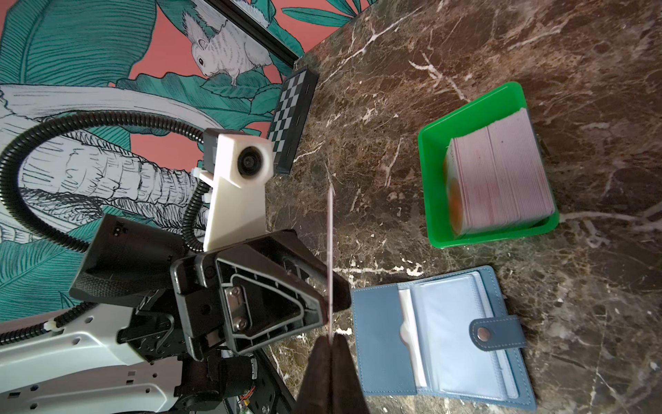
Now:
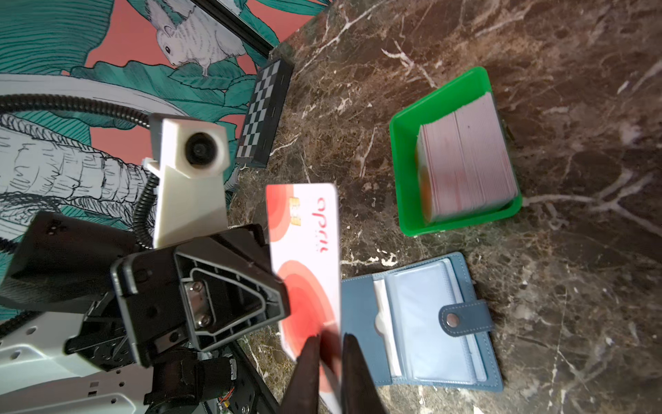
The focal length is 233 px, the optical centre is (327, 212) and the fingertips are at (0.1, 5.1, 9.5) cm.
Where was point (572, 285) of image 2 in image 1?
[613, 306]
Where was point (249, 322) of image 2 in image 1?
[286, 328]
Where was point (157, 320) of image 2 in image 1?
[209, 317]
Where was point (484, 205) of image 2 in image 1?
[519, 220]
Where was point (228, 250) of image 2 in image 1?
[266, 257]
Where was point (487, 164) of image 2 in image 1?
[522, 179]
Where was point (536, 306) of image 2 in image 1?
[572, 325]
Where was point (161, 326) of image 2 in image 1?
[212, 323]
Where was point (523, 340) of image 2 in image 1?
[558, 359]
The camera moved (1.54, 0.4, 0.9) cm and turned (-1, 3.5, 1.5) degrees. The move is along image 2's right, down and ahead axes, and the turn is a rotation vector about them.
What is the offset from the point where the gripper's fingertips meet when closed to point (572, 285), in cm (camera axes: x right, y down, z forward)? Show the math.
In image 1: (613, 306)
Lens distortion: small
Without the rotation = (613, 306) rotated by (1, -3.5, -1.5) degrees = (580, 288)
Disparity in x = 580 - 572 = 8 px, too small to triangulate
Depth by eye ≈ 16.8 cm
Right of the camera ≈ 17.8 cm
Down from the camera ≈ 4.9 cm
From the fingertips = (right, down, depth) - fingertips = (17.8, 4.9, 16.8) - (0.1, 5.1, 9.5) = (17.7, -0.2, 7.3) cm
Between the fingers? no
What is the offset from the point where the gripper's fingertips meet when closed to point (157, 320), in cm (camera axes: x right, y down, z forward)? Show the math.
In image 1: (209, 317)
Lens distortion: small
Without the rotation = (209, 317) rotated by (1, -3.5, -1.5) degrees = (194, 319)
Disparity in x = 194 - 157 = 37 px
Pixels from centre = 194 - 327 = -133 px
Depth = (focal length * move right - pixels from centre * move ahead) / disparity = (233 * 1.54 - (-133) * 0.9) / 37 = (358.82 - (-119.7)) / 37 = 478.52 / 37 = 12.9 cm
Right of the camera ≈ -9.5 cm
Down from the camera ≈ 5.6 cm
From the fingertips = (right, down, depth) - fingertips = (-9.5, 5.6, 12.9) - (0.1, 5.1, 9.5) = (-9.6, 0.5, 3.4) cm
Between the fingers? no
